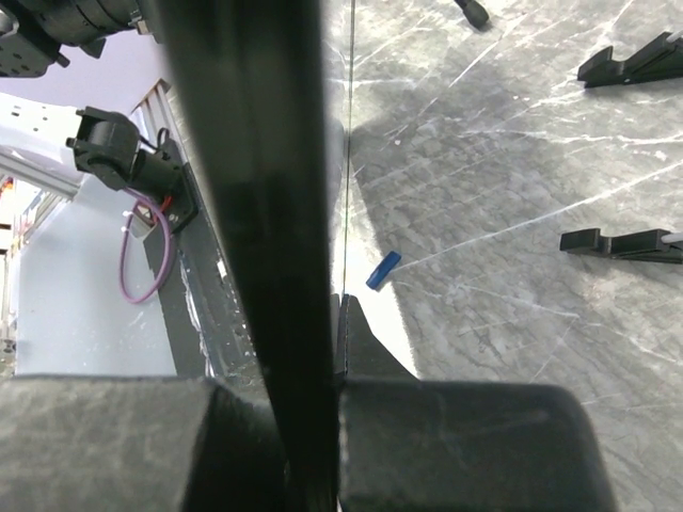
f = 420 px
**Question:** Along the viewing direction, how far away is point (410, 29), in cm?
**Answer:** About 49.1 cm.

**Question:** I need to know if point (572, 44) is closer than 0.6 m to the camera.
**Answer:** Yep.

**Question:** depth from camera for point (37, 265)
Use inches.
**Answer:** 33.5 in or so.

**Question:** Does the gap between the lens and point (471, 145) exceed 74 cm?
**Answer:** Nope.

